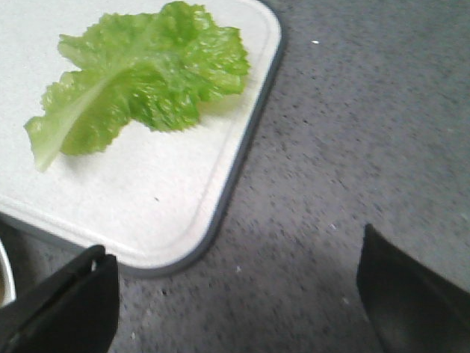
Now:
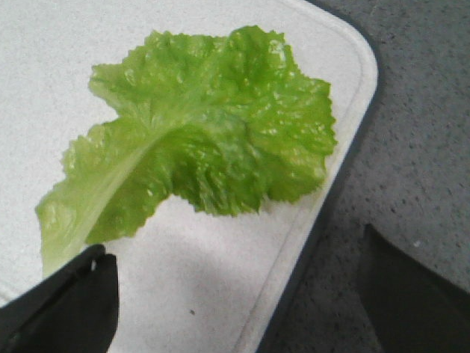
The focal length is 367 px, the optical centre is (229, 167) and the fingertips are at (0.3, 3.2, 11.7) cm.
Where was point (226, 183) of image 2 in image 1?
[172, 107]
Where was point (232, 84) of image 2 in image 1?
[168, 39]
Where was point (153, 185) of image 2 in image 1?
[115, 112]
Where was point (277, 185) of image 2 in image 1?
[209, 99]
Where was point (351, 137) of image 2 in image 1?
[266, 72]
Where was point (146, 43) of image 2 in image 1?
[100, 22]
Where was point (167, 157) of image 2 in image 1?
[123, 91]
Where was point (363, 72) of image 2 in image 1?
[270, 29]
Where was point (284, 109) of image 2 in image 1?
[208, 48]
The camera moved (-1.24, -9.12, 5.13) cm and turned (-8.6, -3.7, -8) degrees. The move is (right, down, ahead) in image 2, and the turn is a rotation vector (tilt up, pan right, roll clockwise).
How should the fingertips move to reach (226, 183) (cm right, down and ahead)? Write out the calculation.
In image 1: (172, 107)
Lens distortion: small
Corrected for the turn = (172, 107) rotated by (8.6, 3.7, 8) degrees = (207, 43)
Parallax in y = 43 − 183 = -140 px
Pixels from centre = 43 − 167 = -124 px
Depth = (focal length × move down − pixels from centre × move ahead) ÷ parallax = (367 × (-9.12) − (-124) × 5.13) ÷ (-140) = (-3347.04 − (-636.12)) ÷ (-140) = -2710.92 ÷ (-140) = 19.4 cm
Right of the camera = (x − centre x) × depth ÷ focal length = (226 − 229) × 19.4 ÷ 367 = -0.2 cm
Down from the camera = (y − centre y) × depth ÷ focal length = (183 − 167) × 19.4 ÷ 367 = 0.8 cm
From the fingertips = (right, down, depth) − fingertips = (-0.2, 0.8, 19.4) − (0.3, 3.2, 11.7) = (-0.5, -2.4, 7.7) cm
Between the fingers? no
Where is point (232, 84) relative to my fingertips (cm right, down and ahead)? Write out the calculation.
In image 1: (168, 39)
Lens distortion: small
Corrected for the turn = (168, 39) rotated by (8.6, 3.7, 8) degrees = (212, -32)
Parallax in y = -32 − 84 = -116 px
Pixels from centre = -32 − 167 = -199 px
Depth = (focal length × move down − pixels from centre × move ahead) ÷ parallax = (367 × (-9.12) − (-199) × 5.13) ÷ (-116) = (-3347.04 − (-1020.87)) ÷ (-116) = -2326.17 ÷ (-116) = 20.1 cm
Right of the camera = (x − centre x) × depth ÷ focal length = (232 − 229) × 20.1 ÷ 367 = 0.2 cm
Down from the camera = (y − centre y) × depth ÷ focal length = (84 − 167) × 20.1 ÷ 367 = -4.5 cm
From the fingertips = (right, down, depth) − fingertips = (0.2, -4.5, 20.1) − (0.3, 3.2, 11.7) = (-0.1, -7.7, 8.4) cm
Between the fingers? no
